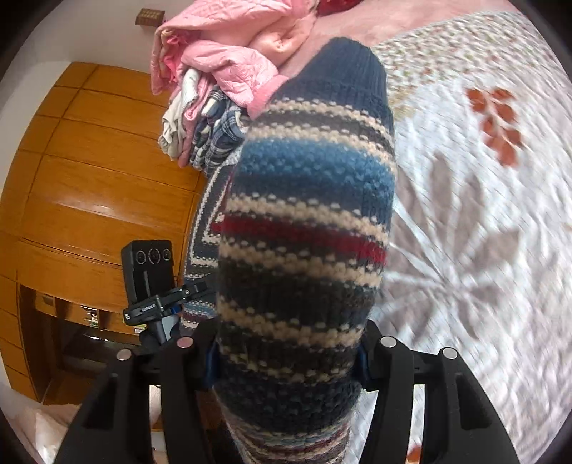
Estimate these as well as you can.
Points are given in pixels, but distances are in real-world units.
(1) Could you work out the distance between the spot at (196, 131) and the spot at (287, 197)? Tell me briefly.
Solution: Roughly 70.8 cm.
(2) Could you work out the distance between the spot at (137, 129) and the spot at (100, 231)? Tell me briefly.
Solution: Roughly 93.9 cm.
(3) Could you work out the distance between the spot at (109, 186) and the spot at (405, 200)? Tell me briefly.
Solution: Roughly 199.7 cm.
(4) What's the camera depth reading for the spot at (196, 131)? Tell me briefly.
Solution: It's about 60.9 cm away.
